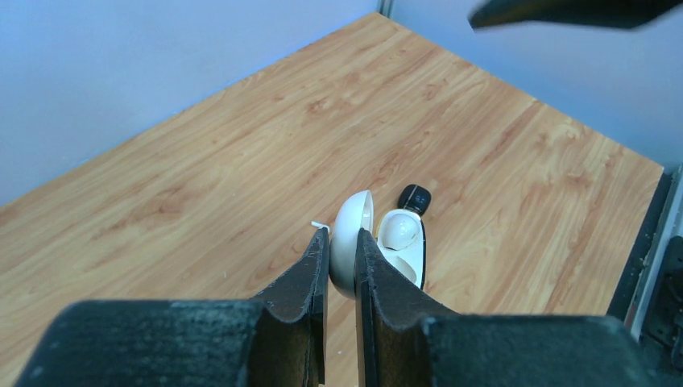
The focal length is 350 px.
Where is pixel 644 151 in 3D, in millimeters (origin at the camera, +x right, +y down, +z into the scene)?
(597, -91, 692)

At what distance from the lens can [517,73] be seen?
2.511 feet

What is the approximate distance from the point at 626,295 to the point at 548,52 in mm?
483

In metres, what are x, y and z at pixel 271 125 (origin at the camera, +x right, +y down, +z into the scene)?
(-0.134, -0.124, 0.607)

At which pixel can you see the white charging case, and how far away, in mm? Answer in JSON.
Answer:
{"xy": [399, 235], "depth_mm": 157}

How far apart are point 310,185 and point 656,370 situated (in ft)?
1.680

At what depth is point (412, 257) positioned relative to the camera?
0.153m

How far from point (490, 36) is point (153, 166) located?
28.41 inches

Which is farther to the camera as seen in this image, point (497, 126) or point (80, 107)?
point (497, 126)

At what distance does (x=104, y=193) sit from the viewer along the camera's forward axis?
497mm

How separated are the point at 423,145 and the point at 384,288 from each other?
556 millimetres

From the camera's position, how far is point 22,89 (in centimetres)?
41.6

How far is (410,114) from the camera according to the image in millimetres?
660

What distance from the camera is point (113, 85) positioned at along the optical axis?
0.493 metres

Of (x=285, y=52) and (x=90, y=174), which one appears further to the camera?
(x=285, y=52)

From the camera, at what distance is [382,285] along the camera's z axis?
0.088 meters

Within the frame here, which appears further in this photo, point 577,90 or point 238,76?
point 577,90

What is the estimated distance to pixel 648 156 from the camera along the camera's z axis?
693 millimetres
